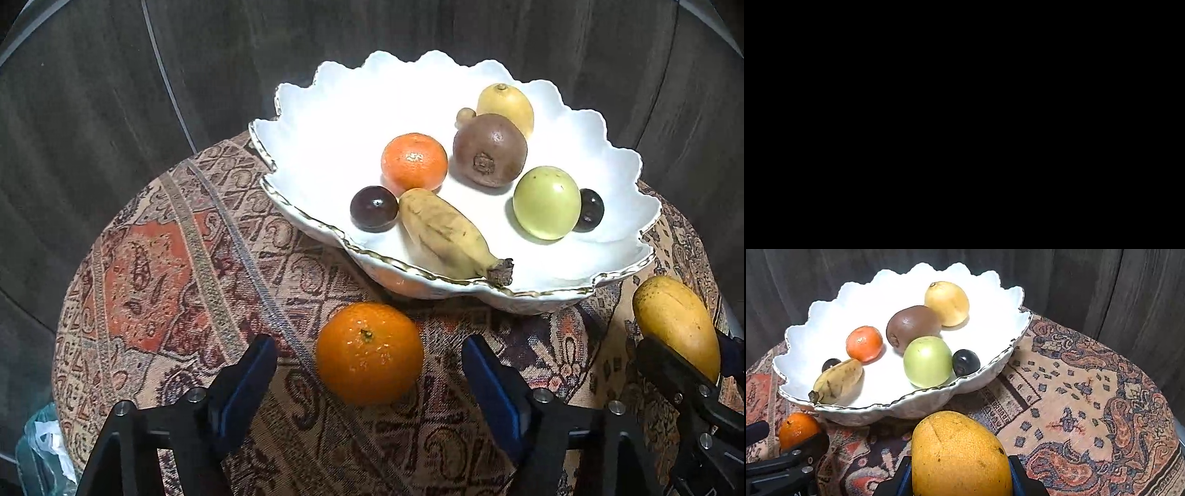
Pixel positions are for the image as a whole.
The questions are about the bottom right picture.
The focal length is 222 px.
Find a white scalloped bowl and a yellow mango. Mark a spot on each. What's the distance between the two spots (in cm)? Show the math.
White scalloped bowl: at (831, 312), depth ≈ 26.0 cm
Yellow mango: at (959, 478), depth ≈ 8.9 cm
Gap in the image plane ≈ 24.4 cm
Depth gap = 26.0 - 8.9 = 17.1 cm
Distance = √(gap in the image plane² + depth gap²) = √(24.4² + 17.1²) = 29.8 cm
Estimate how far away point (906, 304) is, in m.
0.304
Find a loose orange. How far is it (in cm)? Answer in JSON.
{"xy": [796, 429], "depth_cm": 15.7}
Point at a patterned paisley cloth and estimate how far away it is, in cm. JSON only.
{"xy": [1099, 407], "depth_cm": 19.3}
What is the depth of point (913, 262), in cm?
43.0
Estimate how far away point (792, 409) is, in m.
0.215
